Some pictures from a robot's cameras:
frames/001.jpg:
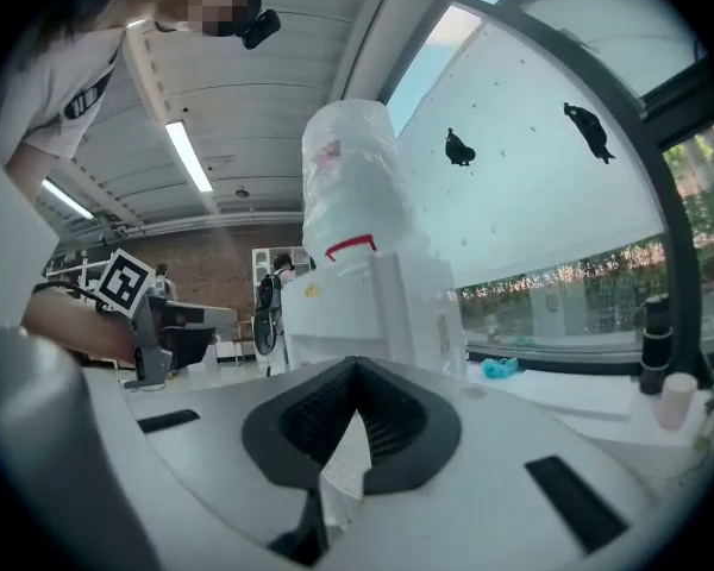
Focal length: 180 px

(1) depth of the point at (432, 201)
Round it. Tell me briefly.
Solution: About 101 cm from the camera.
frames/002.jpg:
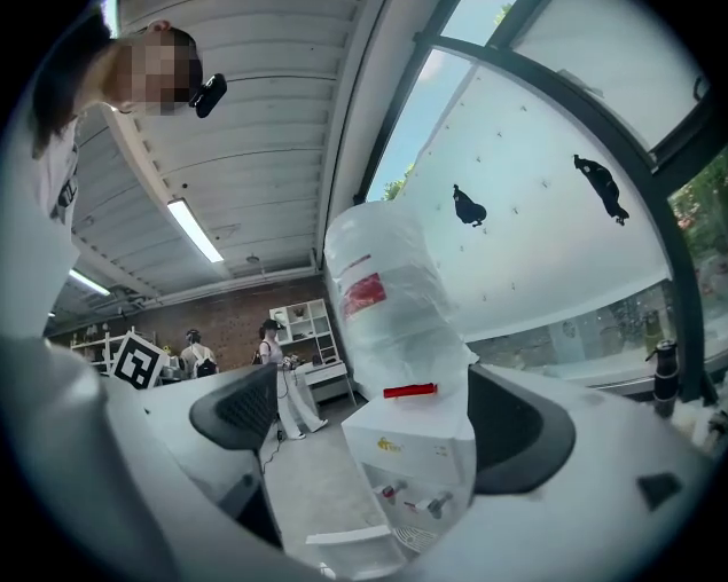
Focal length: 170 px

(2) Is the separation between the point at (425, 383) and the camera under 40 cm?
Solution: Yep
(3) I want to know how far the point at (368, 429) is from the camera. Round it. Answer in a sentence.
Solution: That's 28 cm.
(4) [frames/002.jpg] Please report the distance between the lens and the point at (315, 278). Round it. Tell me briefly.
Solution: 384 cm.
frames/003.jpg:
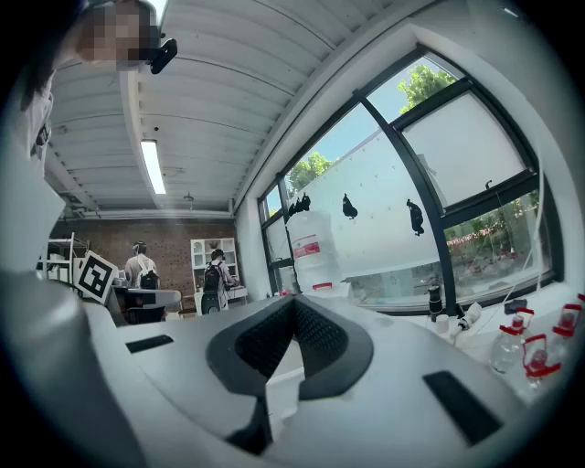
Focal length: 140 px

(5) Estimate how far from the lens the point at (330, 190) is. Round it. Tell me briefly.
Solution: 156 cm, roughly.
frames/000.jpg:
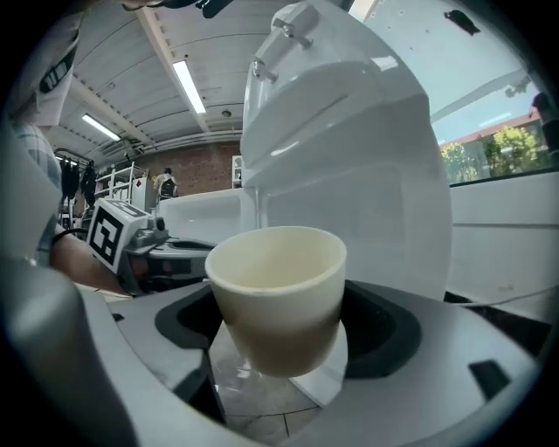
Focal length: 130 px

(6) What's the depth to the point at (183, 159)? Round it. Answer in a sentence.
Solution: The depth is 315 cm.
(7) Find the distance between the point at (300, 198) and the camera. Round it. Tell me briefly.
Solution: About 21 cm.
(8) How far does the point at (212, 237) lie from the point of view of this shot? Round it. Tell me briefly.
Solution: 34 cm from the camera.
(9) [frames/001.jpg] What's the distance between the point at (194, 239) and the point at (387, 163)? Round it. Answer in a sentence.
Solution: The distance is about 431 cm.
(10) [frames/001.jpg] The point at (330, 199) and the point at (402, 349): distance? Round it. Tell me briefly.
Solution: Approximately 29 cm.
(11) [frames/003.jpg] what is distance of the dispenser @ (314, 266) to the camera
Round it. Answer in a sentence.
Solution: That's 72 cm.
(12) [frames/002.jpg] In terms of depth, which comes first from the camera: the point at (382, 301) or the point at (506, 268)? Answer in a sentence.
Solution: I'd say the point at (382, 301).
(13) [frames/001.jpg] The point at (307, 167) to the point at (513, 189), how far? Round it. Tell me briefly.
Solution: About 80 cm apart.
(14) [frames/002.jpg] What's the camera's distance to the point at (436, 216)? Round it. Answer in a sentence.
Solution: I'd say 102 cm.
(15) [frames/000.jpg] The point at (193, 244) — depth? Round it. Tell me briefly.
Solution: 18 cm, roughly.
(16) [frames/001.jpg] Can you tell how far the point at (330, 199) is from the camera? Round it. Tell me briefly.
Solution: Maybe 33 cm.
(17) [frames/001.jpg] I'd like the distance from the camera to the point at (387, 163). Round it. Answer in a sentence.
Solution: It's roughly 31 cm from the lens.
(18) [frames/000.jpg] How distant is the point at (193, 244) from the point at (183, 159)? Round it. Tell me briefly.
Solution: Approximately 441 cm.
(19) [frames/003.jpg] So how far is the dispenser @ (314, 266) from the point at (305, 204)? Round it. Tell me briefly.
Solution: approx 131 cm
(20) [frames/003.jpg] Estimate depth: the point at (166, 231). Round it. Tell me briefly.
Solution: Around 274 cm.
